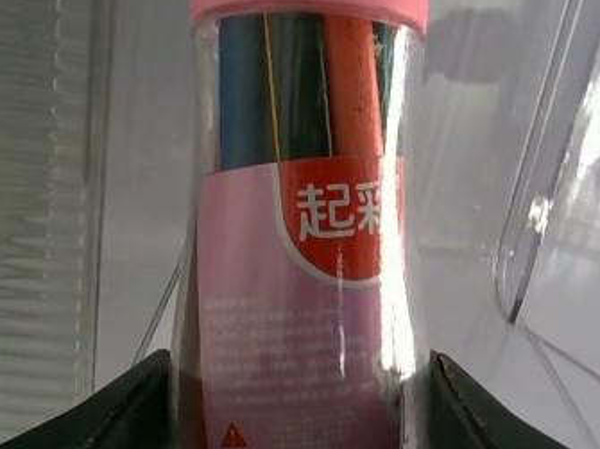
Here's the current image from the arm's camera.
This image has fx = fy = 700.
Prompt: What's the camera's distance to the surface at (x=516, y=398)? (in cm) Just the number.
Response: 42.2

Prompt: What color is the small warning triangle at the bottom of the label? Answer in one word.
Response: Red

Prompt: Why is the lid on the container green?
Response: The lid isn't green; it's pink.

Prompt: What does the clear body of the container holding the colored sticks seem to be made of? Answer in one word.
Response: Plastic

